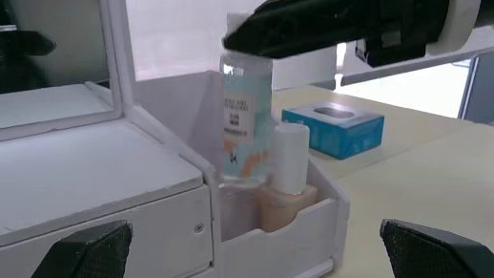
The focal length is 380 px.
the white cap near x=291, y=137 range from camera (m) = 0.26
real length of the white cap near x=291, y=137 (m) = 0.05
